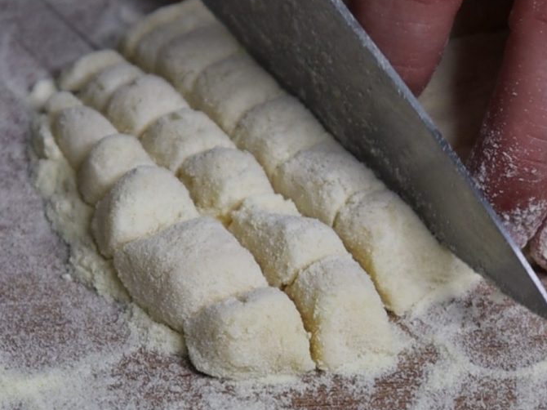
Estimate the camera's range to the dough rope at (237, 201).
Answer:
11 in
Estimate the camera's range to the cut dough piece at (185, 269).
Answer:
11 in
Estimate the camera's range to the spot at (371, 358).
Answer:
11 in
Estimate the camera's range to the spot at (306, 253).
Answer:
11 in
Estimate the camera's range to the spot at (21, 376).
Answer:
11 in
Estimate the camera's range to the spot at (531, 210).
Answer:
11 in
